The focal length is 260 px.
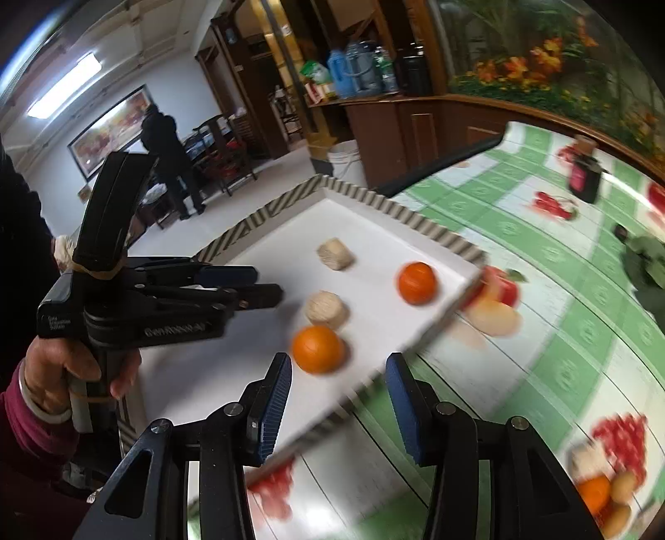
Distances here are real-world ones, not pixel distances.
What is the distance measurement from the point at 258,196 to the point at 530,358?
2621 mm

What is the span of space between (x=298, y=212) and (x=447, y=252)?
0.188 m

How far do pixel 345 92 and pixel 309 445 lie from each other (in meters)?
1.705

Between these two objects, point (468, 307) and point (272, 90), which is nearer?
point (468, 307)

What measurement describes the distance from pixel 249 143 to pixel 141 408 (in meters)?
3.957

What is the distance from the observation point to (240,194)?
2.601 m

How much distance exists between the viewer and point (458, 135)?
0.996m

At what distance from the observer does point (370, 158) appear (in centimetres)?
145.1

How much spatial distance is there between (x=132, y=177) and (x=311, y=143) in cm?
224.9

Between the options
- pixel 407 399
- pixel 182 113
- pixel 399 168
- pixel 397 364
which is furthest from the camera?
pixel 182 113

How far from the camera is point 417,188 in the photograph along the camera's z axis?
11.82 inches

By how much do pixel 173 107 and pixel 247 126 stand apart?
1.564 metres

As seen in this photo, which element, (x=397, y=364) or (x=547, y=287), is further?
(x=547, y=287)

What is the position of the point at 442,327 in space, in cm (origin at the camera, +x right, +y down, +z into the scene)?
(7.9, 2.4, 17.5)

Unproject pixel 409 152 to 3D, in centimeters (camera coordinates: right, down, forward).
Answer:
(41.3, -78.7, 120.6)

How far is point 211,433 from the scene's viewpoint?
6.2 cm

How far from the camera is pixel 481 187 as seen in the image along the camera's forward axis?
0.917 ft

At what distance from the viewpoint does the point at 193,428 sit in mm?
67

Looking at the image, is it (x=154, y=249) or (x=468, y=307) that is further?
(x=154, y=249)

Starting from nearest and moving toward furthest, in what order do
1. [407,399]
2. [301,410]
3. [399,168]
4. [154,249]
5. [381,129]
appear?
1. [407,399]
2. [301,410]
3. [381,129]
4. [399,168]
5. [154,249]

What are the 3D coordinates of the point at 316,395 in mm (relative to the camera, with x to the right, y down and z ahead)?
(-12, 69, 167)

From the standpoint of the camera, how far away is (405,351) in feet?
0.475

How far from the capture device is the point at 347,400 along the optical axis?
0.131 m
